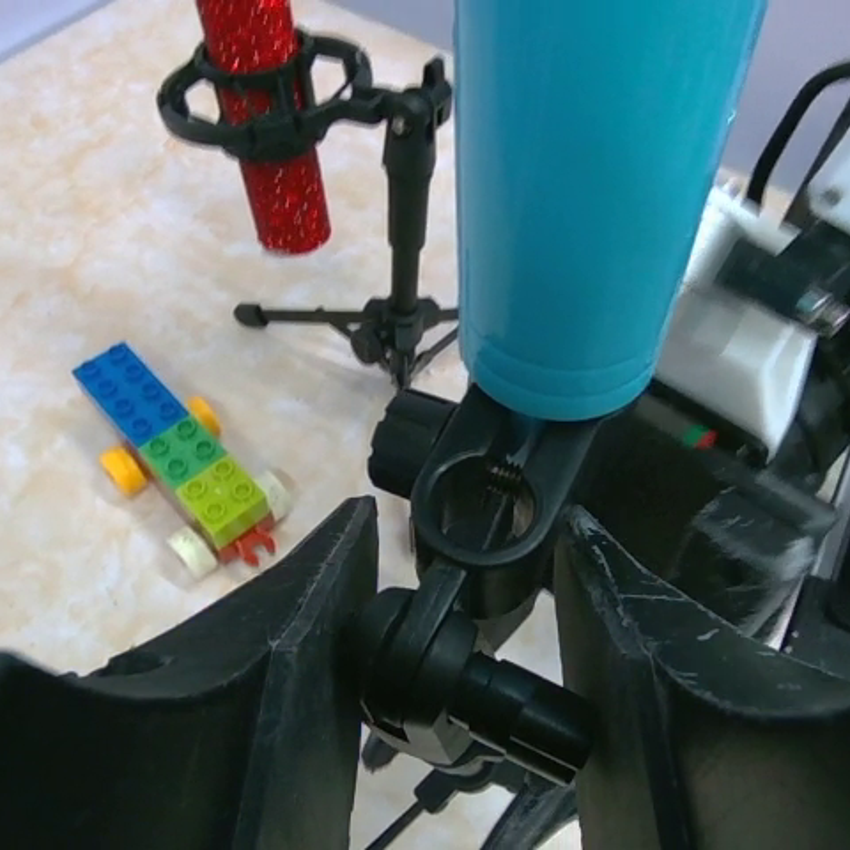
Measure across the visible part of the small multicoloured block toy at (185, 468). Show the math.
Real size ≈ 13.6 cm
Edges: (91, 360), (257, 551)
Size in the image = √((257 − 91)² + (551 − 360)²) = 253 px
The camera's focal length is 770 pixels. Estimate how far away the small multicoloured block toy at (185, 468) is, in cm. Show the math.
Depth = focal length × real size / size in the image = 770 × 13.6 / 253 = 41.4 cm
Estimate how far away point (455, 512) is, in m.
0.120
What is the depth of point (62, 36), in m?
0.642
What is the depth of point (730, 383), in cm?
16.8
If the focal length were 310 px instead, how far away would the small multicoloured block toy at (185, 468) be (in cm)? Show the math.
Depth = focal length × real size / size in the image = 310 × 13.6 / 253 = 16.7 cm
